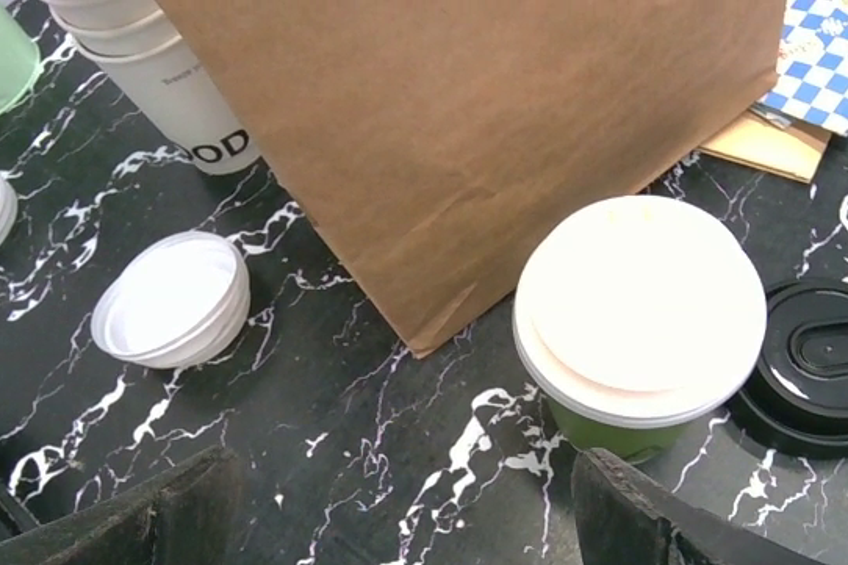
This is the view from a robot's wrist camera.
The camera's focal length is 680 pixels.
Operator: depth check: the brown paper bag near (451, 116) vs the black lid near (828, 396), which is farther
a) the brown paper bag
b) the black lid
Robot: b
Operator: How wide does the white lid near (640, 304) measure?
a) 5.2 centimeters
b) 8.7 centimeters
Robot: b
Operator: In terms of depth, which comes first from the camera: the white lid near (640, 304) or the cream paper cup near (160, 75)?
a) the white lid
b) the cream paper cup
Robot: a
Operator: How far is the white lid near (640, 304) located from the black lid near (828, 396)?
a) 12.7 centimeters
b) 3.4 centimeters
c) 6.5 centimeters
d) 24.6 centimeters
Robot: a
